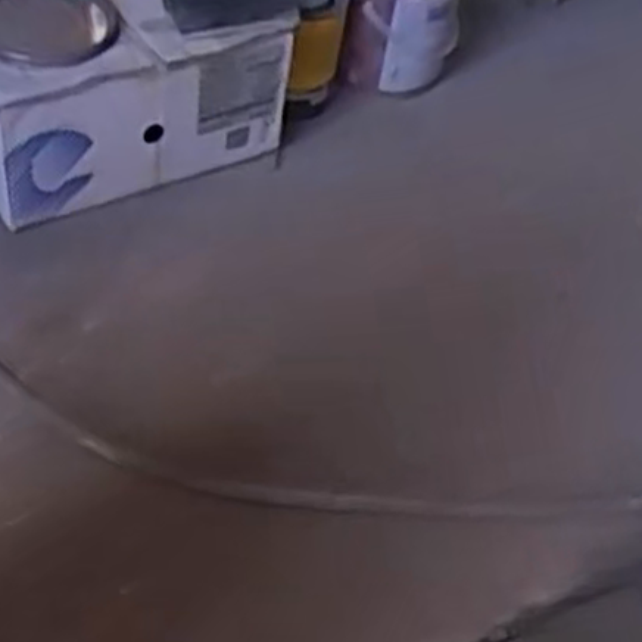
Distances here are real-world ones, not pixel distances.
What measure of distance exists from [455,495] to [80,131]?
0.515 metres

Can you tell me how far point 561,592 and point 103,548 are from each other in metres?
0.398

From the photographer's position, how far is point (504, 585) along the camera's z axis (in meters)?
0.933

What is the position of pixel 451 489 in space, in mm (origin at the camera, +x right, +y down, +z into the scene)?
(117, 151, 979)

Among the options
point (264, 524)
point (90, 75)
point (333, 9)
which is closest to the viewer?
point (264, 524)

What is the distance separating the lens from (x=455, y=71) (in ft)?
4.549

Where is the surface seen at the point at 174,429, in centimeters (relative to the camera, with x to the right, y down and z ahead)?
(-13.6, 10.1, 100.3)

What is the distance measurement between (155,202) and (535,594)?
1.913 ft

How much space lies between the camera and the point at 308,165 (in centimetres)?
128.2

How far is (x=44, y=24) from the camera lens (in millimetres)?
1115

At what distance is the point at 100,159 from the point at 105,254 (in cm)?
9.9

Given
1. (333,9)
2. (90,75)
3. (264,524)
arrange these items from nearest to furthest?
(264,524) → (90,75) → (333,9)

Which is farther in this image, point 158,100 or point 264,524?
point 158,100

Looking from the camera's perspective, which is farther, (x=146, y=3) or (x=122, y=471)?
(x=146, y=3)

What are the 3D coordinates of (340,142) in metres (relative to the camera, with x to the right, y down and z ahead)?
(0.023, -0.213, 1.307)

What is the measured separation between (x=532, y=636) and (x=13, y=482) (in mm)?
460

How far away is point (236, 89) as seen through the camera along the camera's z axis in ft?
3.844

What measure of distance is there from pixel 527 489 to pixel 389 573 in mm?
155

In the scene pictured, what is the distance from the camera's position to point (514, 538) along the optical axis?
37.82 inches

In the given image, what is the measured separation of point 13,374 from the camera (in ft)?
3.208

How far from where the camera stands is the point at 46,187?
1.127 metres

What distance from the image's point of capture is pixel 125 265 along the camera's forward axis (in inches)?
45.37

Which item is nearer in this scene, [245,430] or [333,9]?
[245,430]
